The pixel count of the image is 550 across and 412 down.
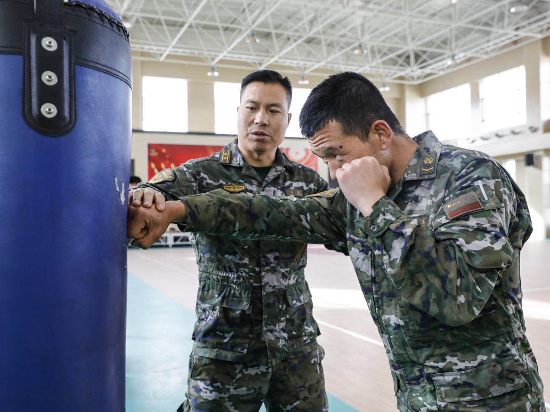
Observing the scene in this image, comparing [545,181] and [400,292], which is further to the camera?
[545,181]

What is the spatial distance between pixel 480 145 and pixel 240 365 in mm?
18195

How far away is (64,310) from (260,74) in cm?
152

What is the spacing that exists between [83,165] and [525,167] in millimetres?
18324

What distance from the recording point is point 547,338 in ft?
14.6

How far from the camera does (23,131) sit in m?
0.95

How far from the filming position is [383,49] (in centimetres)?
1860

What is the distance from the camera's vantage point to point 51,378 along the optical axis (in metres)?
0.98

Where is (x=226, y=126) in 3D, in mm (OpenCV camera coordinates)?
(-1764, -2905, 18108)

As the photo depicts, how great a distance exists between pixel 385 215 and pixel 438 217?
161mm

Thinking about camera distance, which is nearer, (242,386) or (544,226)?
(242,386)

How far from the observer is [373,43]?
15780mm

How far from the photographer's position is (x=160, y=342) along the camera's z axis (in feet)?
15.0

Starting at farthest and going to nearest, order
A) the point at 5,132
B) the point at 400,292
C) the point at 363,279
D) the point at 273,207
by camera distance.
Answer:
the point at 273,207 > the point at 363,279 > the point at 400,292 > the point at 5,132

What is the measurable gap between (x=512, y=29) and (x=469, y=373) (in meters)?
16.5

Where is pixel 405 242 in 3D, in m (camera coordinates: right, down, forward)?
(0.31, 0.09, 1.17)

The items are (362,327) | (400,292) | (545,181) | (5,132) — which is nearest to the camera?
(5,132)

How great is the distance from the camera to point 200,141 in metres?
17.0

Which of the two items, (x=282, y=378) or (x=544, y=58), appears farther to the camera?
(x=544, y=58)

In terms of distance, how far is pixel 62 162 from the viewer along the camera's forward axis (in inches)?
38.7

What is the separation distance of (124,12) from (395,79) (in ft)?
41.2

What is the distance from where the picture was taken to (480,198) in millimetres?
1213

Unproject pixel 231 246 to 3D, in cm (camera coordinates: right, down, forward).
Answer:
(-17, 16, 197)
